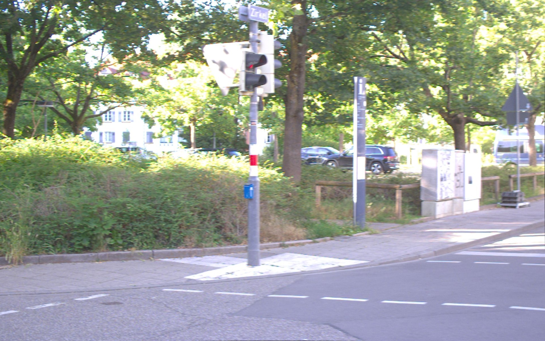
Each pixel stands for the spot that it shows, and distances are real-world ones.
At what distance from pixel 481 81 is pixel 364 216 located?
15.6m

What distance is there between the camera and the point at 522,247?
1626 centimetres

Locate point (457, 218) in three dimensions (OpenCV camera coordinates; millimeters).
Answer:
(4042, 1105, 20993)

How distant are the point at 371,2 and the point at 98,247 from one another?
12.4 meters

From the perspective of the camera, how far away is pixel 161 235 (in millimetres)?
13907

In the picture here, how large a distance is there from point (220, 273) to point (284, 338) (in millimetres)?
4464

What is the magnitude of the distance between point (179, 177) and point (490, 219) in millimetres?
8929

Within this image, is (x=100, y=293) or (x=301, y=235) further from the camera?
(x=301, y=235)

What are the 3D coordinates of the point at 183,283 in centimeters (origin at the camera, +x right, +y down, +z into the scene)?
(-107, 141, 1190)

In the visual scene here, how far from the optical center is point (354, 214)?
810 inches

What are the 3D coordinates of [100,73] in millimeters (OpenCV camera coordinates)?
(-6560, -3582, 37423)

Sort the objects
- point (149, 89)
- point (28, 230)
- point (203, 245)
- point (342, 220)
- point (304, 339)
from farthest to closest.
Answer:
point (149, 89) > point (342, 220) > point (203, 245) > point (28, 230) > point (304, 339)

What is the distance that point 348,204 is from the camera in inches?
827

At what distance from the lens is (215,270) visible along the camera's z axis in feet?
42.3

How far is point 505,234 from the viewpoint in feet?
58.6

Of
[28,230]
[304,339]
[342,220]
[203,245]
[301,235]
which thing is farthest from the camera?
[342,220]

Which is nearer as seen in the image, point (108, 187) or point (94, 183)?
point (94, 183)

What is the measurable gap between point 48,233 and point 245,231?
10.4 ft

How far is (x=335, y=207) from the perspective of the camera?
21107 mm

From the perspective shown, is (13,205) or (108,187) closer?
(13,205)

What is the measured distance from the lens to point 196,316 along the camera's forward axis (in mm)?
9406

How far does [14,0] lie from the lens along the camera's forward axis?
86.5ft

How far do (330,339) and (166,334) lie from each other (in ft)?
4.73
